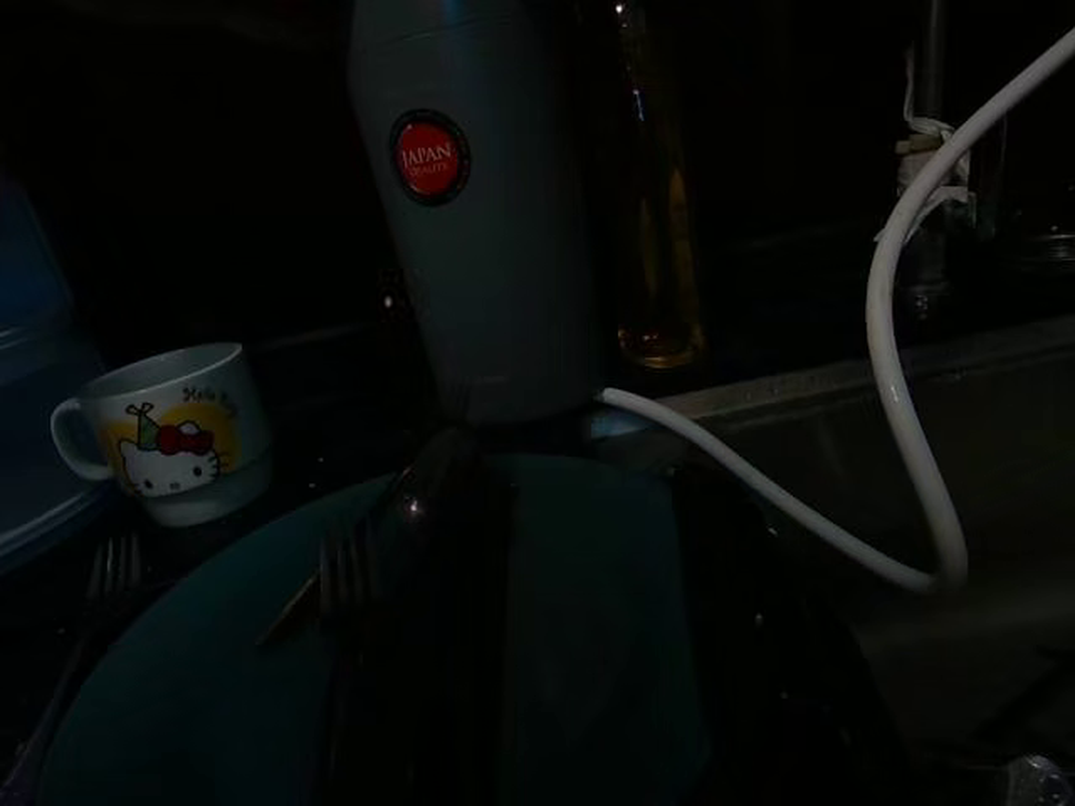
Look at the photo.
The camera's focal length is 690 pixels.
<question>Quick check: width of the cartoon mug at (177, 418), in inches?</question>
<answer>4.3 in</answer>
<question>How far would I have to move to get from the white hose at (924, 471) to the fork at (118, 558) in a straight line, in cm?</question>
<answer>36.6 cm</answer>
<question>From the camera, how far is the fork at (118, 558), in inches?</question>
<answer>13.0 in</answer>
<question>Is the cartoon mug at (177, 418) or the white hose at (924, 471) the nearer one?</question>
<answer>the white hose</answer>
